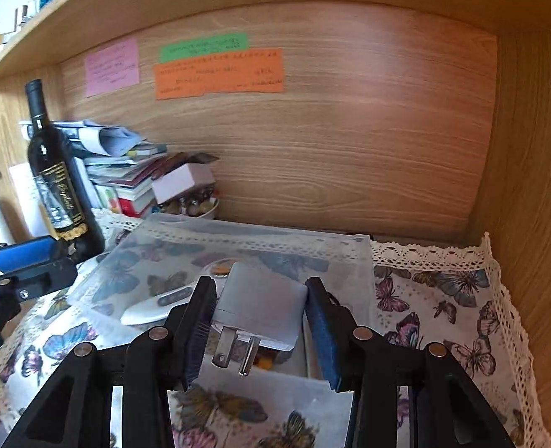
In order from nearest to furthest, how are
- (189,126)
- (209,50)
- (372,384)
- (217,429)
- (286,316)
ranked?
(372,384)
(286,316)
(217,429)
(209,50)
(189,126)

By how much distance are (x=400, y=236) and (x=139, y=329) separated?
398mm

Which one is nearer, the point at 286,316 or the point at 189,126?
the point at 286,316

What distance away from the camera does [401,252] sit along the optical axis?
31.7 centimetres

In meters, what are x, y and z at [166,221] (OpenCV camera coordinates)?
(-0.136, -0.003, 0.302)

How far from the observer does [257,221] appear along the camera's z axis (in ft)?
1.435

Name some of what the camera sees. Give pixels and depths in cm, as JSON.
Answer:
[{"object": "grey plug adapter", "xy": [263, 305], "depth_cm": 10.0}, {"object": "butterfly-print cloth", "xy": [445, 313], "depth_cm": 24.0}, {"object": "bin", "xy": [265, 238], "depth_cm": 34.8}]

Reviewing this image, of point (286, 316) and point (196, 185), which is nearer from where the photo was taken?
point (286, 316)

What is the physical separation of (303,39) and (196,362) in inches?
13.85

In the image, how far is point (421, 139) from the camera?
307 mm

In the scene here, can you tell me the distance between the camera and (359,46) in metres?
0.261

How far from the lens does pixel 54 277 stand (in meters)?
0.105

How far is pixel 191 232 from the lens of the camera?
1.078 feet

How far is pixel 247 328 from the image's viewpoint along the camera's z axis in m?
0.093

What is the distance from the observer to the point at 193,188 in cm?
35.7

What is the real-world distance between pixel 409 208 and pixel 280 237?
0.209 meters

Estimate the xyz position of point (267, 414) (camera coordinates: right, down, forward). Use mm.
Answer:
(-4, 155, 169)

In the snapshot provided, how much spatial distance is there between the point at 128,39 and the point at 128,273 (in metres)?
0.375
